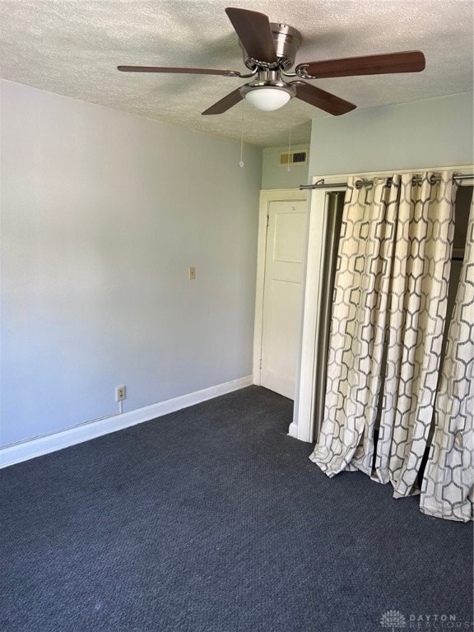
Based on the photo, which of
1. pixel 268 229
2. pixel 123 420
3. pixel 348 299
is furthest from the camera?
pixel 268 229

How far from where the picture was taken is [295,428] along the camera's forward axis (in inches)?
133

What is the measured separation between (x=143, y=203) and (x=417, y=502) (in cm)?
281

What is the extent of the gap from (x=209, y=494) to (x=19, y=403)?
141 cm

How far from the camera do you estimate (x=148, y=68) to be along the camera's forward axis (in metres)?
1.63

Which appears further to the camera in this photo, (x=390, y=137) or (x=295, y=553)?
(x=390, y=137)

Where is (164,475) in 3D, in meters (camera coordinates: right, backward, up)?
(-0.48, -2.83, -1.05)

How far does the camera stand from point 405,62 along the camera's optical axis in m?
1.47

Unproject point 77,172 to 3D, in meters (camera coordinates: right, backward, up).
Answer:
(-1.10, -2.95, 0.99)

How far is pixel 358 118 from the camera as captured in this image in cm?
282

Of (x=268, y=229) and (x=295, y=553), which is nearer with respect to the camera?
(x=295, y=553)

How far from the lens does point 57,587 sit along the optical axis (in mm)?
1925

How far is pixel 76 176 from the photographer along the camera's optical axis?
9.67 ft

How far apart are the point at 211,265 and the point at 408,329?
1.95m

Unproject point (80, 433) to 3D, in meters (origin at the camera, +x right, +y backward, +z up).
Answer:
(-1.18, -3.22, -0.88)

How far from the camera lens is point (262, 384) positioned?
177 inches

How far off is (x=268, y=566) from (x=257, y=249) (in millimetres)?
2955

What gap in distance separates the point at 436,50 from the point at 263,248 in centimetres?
255

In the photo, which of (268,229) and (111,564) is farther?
(268,229)

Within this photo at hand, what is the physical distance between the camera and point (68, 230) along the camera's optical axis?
9.70 ft

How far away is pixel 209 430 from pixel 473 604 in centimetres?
205

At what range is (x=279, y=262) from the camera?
4.21m

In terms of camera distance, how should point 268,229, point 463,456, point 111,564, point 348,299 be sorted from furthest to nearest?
point 268,229
point 348,299
point 463,456
point 111,564
